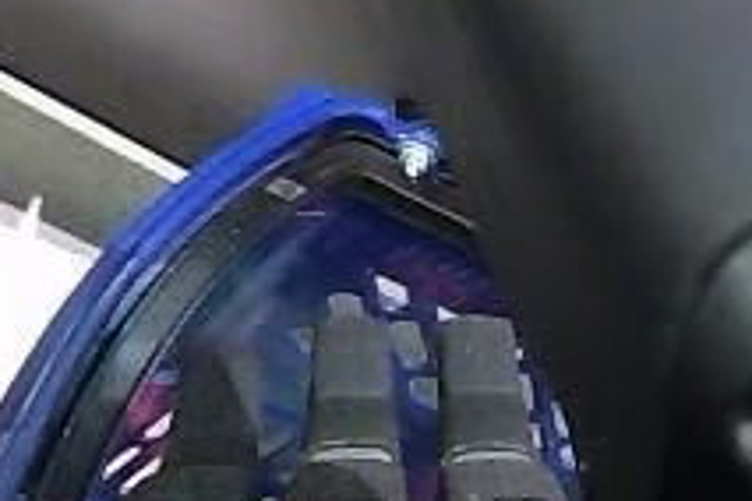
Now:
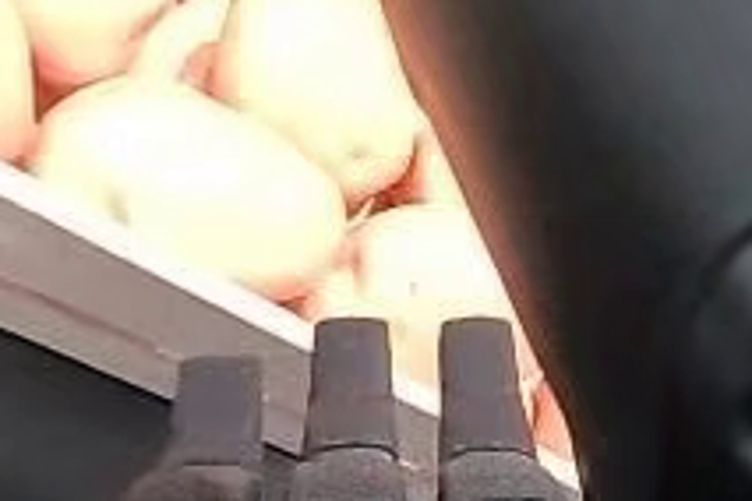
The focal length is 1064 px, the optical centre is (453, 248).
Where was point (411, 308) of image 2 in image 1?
out of view
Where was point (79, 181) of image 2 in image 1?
out of view
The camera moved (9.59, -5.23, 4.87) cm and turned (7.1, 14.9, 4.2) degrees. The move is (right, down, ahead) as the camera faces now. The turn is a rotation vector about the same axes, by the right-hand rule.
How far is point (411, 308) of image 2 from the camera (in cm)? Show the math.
Same point in image 1: out of view, so can't triangulate
Estimated depth ~ 27.1 cm
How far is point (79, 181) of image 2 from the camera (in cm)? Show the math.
Same point in image 1: out of view, so can't triangulate
Estimated depth ~ 22.6 cm
